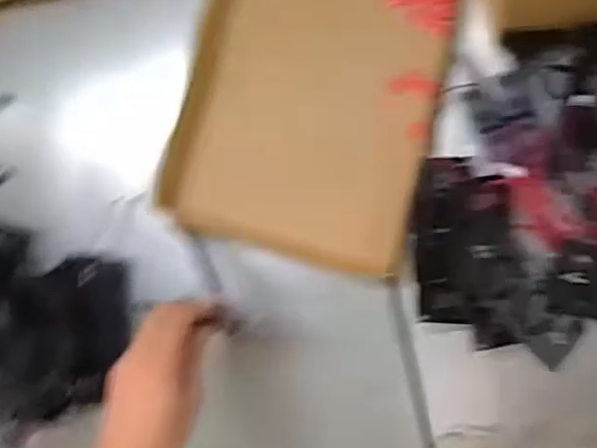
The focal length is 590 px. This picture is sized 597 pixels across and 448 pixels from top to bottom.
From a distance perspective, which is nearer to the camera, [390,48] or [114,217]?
[390,48]

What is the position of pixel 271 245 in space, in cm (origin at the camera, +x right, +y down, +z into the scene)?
(-2.3, 1.8, 55.7)

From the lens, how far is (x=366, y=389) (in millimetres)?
542

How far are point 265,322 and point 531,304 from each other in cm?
23.8

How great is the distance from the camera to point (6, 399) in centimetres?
60.5

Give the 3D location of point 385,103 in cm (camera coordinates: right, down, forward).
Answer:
(8.4, -11.6, 54.8)

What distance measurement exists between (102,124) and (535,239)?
780 millimetres

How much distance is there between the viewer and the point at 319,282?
1.776 ft

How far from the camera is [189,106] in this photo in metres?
0.548

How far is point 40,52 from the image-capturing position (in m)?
0.873

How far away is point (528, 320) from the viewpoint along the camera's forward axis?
1.589ft

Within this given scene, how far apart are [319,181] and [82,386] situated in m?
0.301

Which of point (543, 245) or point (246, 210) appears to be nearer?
point (543, 245)

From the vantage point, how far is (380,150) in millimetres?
556

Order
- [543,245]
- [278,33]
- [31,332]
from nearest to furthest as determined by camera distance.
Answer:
[543,245]
[278,33]
[31,332]

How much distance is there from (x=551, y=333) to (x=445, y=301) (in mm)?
92

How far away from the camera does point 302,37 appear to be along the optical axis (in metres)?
0.533

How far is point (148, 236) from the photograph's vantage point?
62.9 centimetres

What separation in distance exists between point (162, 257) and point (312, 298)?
0.587ft

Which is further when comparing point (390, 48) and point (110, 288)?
point (110, 288)

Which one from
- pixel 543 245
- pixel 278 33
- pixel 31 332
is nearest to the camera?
pixel 543 245

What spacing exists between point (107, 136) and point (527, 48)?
0.766 m

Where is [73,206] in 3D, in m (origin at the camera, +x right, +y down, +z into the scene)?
(-0.225, -0.021, 0.630)
